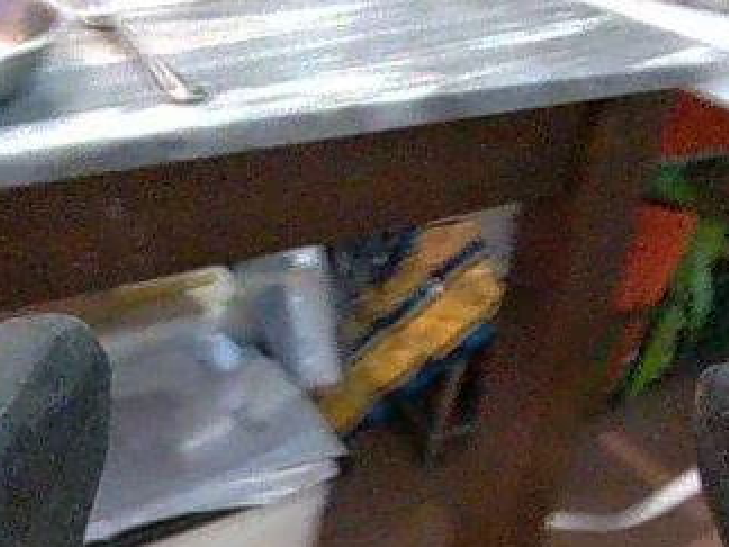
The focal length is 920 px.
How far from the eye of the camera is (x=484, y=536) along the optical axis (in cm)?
82.8

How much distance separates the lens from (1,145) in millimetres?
382

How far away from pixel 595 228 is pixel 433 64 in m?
0.20

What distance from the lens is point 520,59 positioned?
1.848ft

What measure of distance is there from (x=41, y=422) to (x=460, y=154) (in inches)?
18.87

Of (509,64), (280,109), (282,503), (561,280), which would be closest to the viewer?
(280,109)

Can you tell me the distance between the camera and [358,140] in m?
0.49

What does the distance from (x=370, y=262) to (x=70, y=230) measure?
61.7cm

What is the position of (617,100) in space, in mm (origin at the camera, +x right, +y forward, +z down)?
(161, 591, -110)

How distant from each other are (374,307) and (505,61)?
0.49m

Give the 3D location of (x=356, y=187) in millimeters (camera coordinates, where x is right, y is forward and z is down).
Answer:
(-4, 510, -48)

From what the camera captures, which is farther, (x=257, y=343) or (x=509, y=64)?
(x=257, y=343)

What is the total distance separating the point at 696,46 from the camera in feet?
2.10

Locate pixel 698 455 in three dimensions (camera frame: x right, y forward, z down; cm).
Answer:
(3.8, 10.4, 2.1)

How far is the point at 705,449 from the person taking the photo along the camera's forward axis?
102mm

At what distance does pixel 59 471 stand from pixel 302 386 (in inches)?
37.58

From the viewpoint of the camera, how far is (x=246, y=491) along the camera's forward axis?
0.90 meters

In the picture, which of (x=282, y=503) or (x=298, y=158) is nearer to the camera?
(x=298, y=158)

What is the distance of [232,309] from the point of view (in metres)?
1.06

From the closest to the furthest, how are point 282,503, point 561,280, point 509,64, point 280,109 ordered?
point 280,109 < point 509,64 < point 561,280 < point 282,503

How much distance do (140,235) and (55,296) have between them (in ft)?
0.17

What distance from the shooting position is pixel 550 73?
21.52 inches

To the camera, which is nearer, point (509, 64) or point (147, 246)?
point (147, 246)
